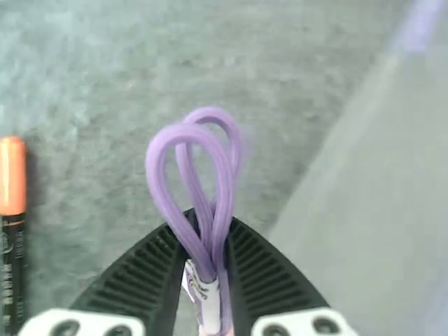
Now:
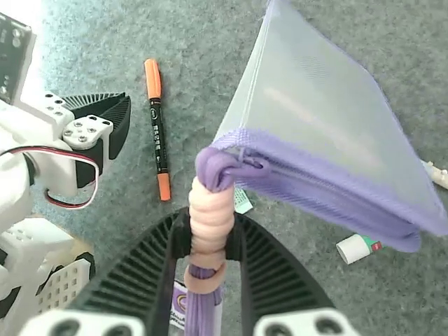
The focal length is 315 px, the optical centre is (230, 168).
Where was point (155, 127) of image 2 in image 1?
[8, 266]
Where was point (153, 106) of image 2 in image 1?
[7, 228]
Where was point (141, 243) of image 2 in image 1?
on the gripper
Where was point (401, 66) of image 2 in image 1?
[426, 230]
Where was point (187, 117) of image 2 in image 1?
[71, 248]
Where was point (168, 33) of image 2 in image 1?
[57, 85]
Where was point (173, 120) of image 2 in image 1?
[46, 248]
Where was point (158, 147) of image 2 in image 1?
[9, 300]
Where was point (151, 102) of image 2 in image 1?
[4, 222]
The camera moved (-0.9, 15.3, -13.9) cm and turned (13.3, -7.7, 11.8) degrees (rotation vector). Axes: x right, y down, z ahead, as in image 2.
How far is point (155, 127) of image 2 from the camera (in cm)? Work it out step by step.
Match in image 1: (8, 266)
Lens distortion: small
Without the rotation = (8, 266) rotated by (-13.3, 7.7, -11.8) degrees = (77, 384)
Shift in y = 384 - 127 = 257 px
Pixels from centre = 384 - 168 = 216 px
Depth = (focal length × move down - pixels from centre × move ahead) / shift = (315 × 15.3 - 216 × (-13.9)) / 257 = (4819.5 - (-3002.4)) / 257 = 7821.9 / 257 = 30.4 cm
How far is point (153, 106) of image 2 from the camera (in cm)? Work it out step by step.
Match in image 1: (7, 228)
Lens distortion: small
Without the rotation = (7, 228) rotated by (-13.3, 7.7, -11.8) degrees = (73, 342)
Shift in y = 342 - 106 = 236 px
Pixels from centre = 342 - 168 = 174 px
Depth = (focal length × move down - pixels from centre × move ahead) / shift = (315 × 15.3 - 174 × (-13.9)) / 236 = (4819.5 - (-2418.6)) / 236 = 7238.1 / 236 = 30.7 cm
